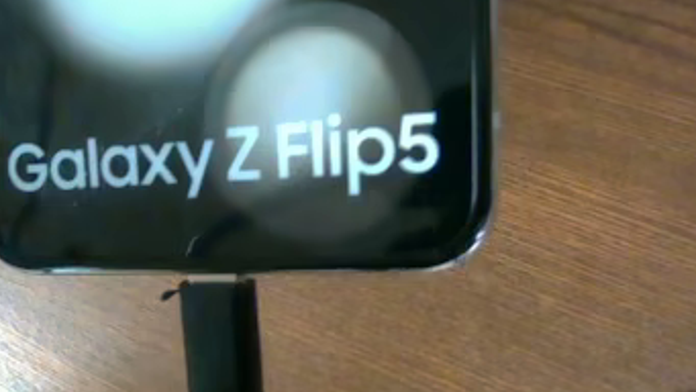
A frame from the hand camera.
the point at x=433, y=278 depth estimate = 12 inches
spatial distance the point at x=433, y=278 to the point at x=150, y=160 = 9 inches
the point at x=196, y=123 distance from lens = 3 inches
the point at x=413, y=386 depth value = 12 inches
range to the point at x=186, y=203 = 3 inches
